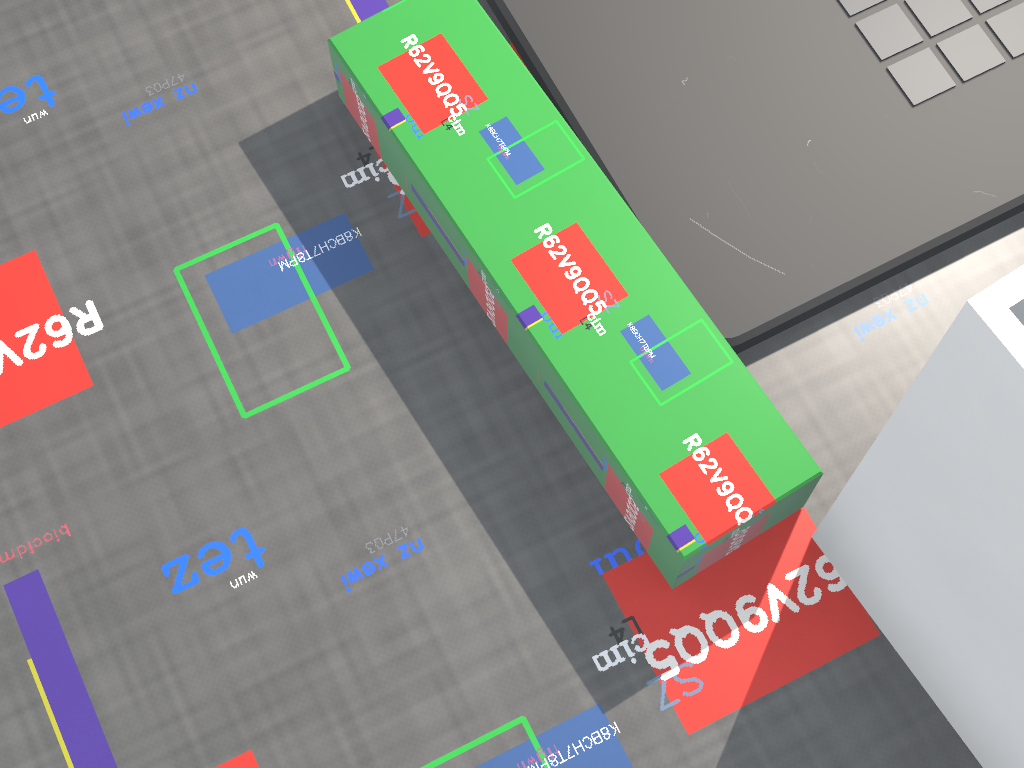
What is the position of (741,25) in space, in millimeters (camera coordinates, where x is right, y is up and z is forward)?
(75, 117, 498)

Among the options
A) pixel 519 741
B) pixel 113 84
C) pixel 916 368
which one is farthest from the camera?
pixel 113 84

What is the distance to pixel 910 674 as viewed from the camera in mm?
435

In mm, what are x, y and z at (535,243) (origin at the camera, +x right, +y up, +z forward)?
(7, 41, 446)

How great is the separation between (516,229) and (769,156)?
90 millimetres

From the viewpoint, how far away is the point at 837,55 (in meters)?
0.494

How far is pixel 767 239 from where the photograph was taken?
18.53 inches

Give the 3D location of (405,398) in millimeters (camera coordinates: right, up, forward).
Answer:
(-32, -4, 466)

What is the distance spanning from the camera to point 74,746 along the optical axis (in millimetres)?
429

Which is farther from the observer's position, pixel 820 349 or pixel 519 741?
pixel 820 349

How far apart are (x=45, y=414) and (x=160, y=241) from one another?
0.066m

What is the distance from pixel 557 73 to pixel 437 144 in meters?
0.058

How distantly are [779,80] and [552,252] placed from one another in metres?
0.105

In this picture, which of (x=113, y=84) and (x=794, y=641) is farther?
(x=113, y=84)

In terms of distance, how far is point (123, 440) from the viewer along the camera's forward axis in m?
0.462

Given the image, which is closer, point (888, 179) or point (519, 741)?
point (519, 741)

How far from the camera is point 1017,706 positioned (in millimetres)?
378

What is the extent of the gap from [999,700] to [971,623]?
0.026m

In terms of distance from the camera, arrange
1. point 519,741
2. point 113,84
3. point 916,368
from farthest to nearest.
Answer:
point 113,84 > point 916,368 > point 519,741

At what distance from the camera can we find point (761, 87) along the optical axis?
490 millimetres

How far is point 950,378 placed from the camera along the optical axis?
1.031 ft

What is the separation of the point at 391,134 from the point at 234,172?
0.063 m

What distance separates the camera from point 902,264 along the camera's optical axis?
1.544 ft
